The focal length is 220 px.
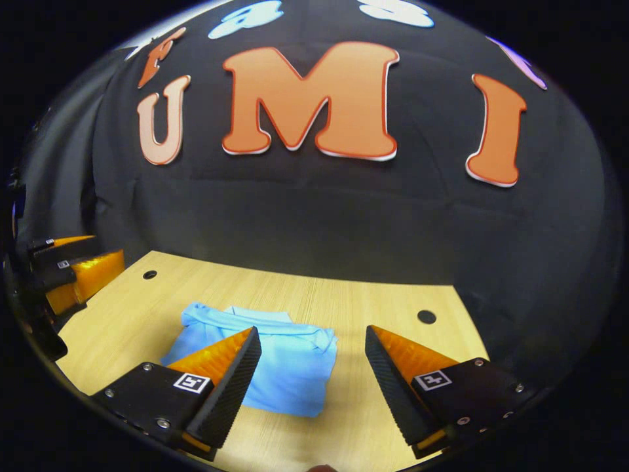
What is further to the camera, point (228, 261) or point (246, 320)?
point (228, 261)

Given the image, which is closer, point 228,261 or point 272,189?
point 272,189

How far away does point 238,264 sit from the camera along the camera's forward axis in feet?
1.93

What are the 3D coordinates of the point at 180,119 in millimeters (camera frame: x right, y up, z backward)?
(-341, 346, -377)

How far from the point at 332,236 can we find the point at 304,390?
0.36 metres

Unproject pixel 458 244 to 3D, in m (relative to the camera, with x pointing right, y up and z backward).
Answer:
(0.348, -0.020, -0.421)

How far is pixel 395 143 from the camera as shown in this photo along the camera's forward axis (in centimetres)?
33.7

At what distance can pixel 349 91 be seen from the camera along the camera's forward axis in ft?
0.98

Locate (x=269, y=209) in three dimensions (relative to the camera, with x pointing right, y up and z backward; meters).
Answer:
(-0.102, 0.069, -0.465)

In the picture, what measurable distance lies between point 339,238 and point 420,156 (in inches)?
10.66

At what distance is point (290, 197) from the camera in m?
0.44

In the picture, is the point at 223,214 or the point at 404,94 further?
the point at 223,214

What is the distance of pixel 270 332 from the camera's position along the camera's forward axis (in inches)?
14.10

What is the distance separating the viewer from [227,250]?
56.3cm

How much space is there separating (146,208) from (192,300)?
0.40 m

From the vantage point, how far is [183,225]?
53.9cm

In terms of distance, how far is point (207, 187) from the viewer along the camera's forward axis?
46.1cm

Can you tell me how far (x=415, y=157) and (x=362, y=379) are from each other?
1.519 feet

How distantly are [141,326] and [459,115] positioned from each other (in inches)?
33.65

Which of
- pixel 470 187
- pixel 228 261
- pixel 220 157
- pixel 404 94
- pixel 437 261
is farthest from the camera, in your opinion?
pixel 228 261

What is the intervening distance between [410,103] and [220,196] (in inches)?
18.98

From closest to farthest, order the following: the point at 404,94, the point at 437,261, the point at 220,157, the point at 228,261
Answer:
the point at 404,94 → the point at 220,157 → the point at 437,261 → the point at 228,261

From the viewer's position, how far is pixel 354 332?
37.8cm
